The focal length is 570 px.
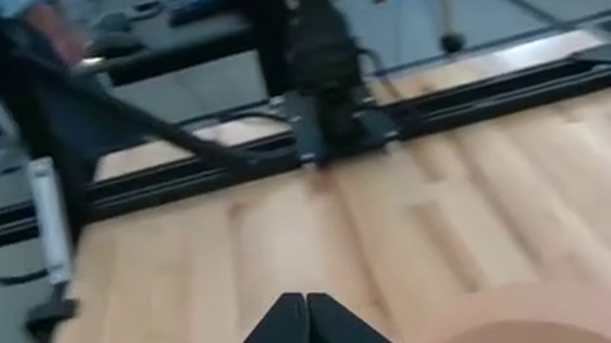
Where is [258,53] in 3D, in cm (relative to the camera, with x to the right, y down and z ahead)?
(-9.4, -22.8, 111.7)

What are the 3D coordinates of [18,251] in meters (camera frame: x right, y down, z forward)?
(-0.390, 0.108, 0.730)

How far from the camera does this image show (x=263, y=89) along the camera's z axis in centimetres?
116.8

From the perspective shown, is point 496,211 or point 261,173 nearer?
point 496,211

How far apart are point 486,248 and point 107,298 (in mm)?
399

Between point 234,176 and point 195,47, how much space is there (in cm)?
44.9

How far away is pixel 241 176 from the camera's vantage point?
738mm

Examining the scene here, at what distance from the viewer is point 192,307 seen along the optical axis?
22.08 inches

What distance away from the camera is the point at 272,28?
110.9 centimetres

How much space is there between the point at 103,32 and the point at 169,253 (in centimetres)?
67.3

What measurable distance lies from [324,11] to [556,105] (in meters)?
0.330

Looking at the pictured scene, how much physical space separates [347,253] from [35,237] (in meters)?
0.424

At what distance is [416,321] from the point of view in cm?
49.5

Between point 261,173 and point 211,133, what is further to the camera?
point 211,133

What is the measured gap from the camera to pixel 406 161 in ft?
2.342

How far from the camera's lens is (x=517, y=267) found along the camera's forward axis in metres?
0.530

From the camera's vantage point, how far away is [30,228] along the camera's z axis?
71.5 centimetres

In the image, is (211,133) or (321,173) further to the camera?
(211,133)

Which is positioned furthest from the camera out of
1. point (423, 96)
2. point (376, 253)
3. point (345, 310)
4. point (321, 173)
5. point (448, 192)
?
point (423, 96)

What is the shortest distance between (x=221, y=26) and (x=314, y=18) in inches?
19.60

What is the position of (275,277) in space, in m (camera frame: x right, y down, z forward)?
(-0.031, 0.110, 0.576)

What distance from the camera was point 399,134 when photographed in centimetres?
74.6

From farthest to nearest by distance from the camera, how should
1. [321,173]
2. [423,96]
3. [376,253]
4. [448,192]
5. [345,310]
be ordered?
[423,96] > [321,173] > [448,192] > [376,253] > [345,310]
